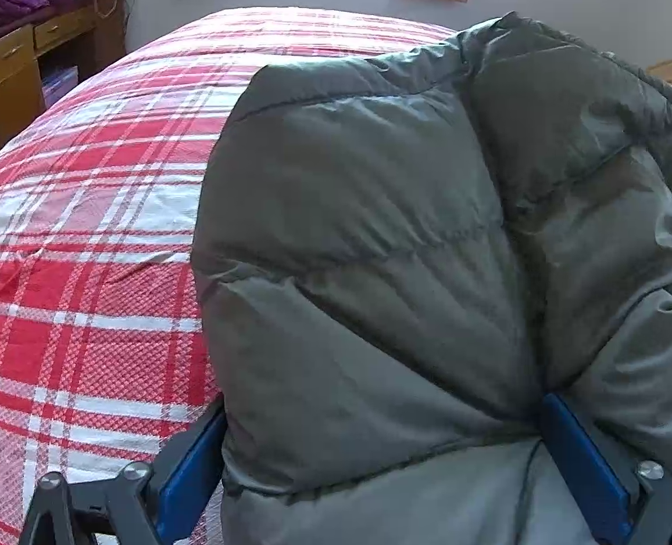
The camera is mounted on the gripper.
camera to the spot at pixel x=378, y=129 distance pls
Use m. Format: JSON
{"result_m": 0.095}

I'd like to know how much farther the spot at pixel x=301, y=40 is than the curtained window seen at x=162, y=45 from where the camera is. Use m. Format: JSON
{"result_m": null}

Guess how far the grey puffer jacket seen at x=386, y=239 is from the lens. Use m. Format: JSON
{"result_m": 0.093}

